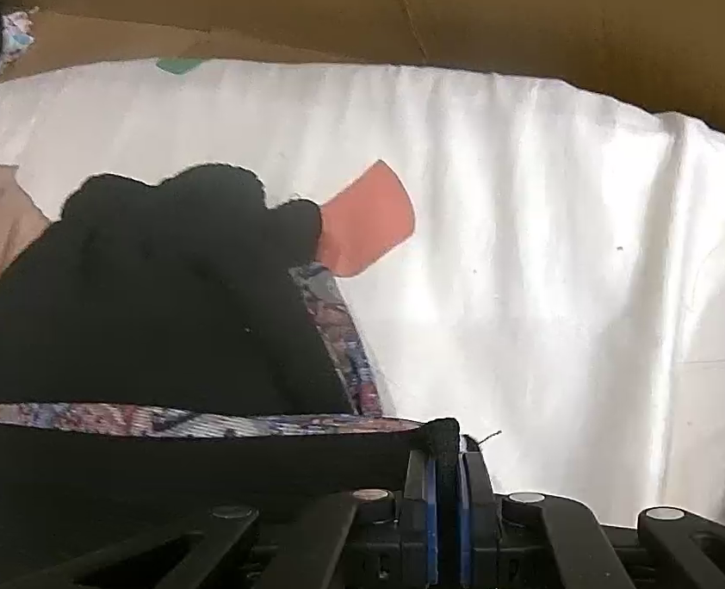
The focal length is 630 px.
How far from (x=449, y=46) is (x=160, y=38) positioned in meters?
0.295

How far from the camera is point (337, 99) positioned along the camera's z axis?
0.351 m

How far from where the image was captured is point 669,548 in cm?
7.2

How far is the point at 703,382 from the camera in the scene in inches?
7.83

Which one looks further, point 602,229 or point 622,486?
point 602,229

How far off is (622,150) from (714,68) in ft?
0.220

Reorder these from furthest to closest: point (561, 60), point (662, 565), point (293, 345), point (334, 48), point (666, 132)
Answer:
point (334, 48) → point (561, 60) → point (666, 132) → point (293, 345) → point (662, 565)

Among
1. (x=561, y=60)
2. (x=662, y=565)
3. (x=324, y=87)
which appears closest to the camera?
(x=662, y=565)

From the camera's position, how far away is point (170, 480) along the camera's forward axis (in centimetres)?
15.9

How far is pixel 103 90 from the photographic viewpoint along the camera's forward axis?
17.06 inches

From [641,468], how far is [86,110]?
16.59 inches

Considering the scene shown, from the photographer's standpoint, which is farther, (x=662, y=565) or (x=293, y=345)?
(x=293, y=345)

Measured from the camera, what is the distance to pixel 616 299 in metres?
0.224

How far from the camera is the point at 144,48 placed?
20.16 inches

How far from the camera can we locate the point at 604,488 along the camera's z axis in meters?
0.190

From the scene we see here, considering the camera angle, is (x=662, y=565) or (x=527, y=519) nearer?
(x=662, y=565)

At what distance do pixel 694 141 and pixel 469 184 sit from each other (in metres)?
0.102

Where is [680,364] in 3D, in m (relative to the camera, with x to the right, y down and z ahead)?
(0.110, 0.024, 0.203)

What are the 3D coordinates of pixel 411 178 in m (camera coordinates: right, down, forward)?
(0.022, -0.055, 0.299)

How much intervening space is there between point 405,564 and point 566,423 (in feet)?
0.444

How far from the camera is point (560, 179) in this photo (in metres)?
0.260

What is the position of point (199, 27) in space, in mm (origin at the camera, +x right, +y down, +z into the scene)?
(-143, -224, 498)

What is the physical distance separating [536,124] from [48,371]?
0.793ft
